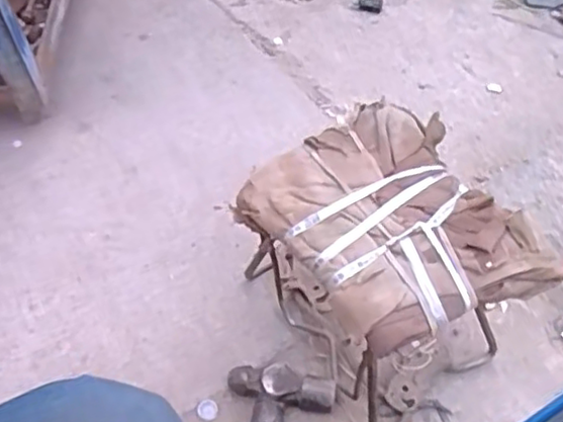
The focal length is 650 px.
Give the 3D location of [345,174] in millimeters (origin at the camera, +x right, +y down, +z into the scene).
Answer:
(65, -37, 663)

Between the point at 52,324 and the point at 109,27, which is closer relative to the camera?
the point at 52,324

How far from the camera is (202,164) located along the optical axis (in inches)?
38.97

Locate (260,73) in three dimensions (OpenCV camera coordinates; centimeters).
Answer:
(-3.6, -23.1, 108.8)

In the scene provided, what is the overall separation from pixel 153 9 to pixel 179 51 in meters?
0.124

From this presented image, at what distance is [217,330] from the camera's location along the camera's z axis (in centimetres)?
82.8

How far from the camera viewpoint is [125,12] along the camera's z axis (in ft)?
3.902

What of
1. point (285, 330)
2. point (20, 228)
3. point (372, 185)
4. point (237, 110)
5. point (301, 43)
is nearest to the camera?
point (372, 185)

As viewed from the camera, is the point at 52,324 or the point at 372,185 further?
the point at 52,324

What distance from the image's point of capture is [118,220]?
0.934 m

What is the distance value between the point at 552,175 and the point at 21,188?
0.779 m

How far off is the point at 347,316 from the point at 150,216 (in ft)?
1.450

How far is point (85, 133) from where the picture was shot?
1.026 m

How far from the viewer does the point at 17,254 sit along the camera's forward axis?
898 mm

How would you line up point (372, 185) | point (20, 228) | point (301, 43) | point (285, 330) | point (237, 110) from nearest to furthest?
point (372, 185) → point (285, 330) → point (20, 228) → point (237, 110) → point (301, 43)

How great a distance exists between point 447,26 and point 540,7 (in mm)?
189

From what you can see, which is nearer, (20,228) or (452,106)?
(20,228)

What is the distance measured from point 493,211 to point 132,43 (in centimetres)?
76.2

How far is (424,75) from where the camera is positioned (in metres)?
1.097

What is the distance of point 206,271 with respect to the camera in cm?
88.1

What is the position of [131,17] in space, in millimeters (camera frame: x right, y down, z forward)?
(-273, -353, 1182)

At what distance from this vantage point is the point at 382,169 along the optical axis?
2.191ft

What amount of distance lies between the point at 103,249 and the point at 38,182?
0.161 meters
